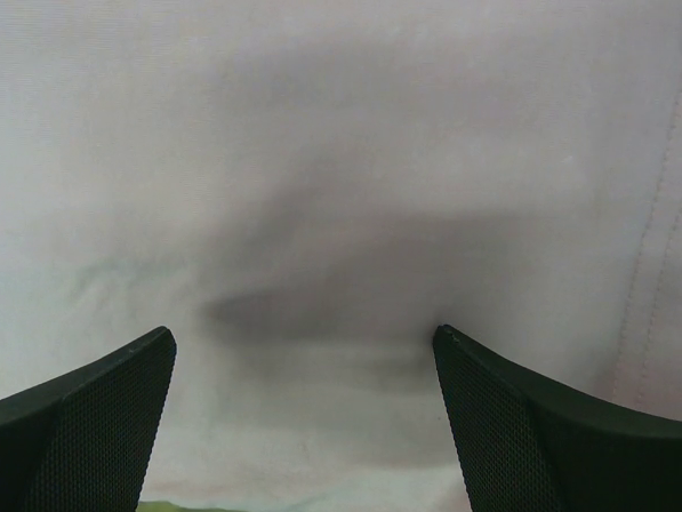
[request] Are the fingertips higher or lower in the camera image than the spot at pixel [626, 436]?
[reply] higher
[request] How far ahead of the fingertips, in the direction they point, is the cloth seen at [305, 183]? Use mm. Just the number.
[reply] 33
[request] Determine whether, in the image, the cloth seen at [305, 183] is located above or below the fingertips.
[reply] above
